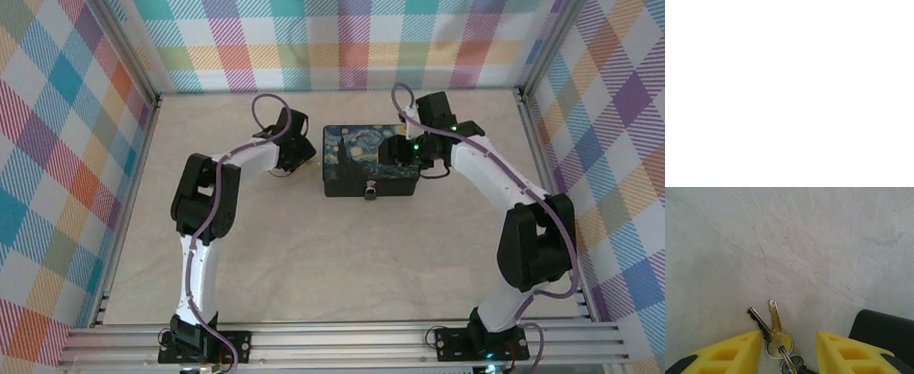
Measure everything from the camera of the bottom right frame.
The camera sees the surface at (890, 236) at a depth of 14.6 centimetres.
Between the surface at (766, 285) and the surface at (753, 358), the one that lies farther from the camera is the surface at (766, 285).
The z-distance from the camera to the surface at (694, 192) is 7.7 centimetres.
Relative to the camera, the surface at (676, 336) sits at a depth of 7.7 centimetres.
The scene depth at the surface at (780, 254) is 9.9 centimetres.
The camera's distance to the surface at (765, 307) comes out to 9.6 centimetres.
